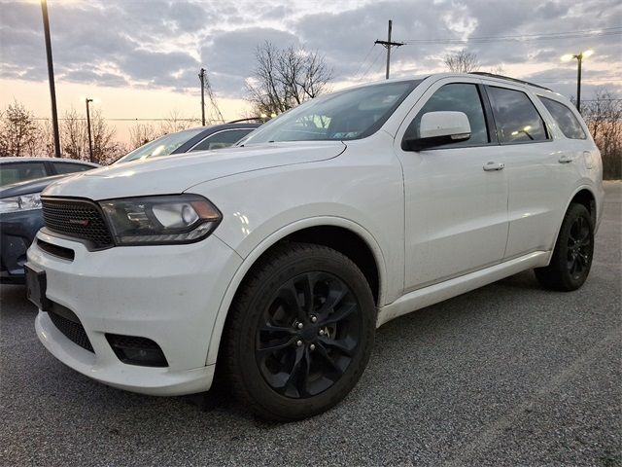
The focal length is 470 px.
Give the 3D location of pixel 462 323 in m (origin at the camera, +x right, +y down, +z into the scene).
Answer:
(1.09, 0.65, 3.35)

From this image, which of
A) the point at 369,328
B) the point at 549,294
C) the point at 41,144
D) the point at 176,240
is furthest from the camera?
the point at 41,144

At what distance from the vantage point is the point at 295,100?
3900 cm

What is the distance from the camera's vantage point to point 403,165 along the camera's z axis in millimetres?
2480

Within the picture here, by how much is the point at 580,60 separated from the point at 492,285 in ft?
72.3

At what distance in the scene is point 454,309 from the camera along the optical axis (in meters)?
3.65

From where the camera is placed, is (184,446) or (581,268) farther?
(581,268)

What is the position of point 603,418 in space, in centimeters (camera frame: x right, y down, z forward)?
(131, 83, 209)

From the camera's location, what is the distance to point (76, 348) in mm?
2061

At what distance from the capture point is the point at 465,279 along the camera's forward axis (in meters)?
2.93

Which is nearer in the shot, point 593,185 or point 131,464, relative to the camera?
point 131,464

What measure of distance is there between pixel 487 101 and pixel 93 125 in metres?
28.8

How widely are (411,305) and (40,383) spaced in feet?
6.83

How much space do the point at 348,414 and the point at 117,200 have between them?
1.39 meters

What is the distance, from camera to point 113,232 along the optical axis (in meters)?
1.81

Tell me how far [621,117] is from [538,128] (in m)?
31.7

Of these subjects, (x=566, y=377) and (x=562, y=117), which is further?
(x=562, y=117)

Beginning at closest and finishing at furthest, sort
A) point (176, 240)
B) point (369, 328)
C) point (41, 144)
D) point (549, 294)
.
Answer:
point (176, 240)
point (369, 328)
point (549, 294)
point (41, 144)

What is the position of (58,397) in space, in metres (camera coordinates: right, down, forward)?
(-1.29, 0.83, 2.38)

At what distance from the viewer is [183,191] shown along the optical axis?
1.81 meters

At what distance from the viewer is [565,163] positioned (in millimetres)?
3730

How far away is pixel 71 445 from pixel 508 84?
3640 mm

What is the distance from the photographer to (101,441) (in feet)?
6.52
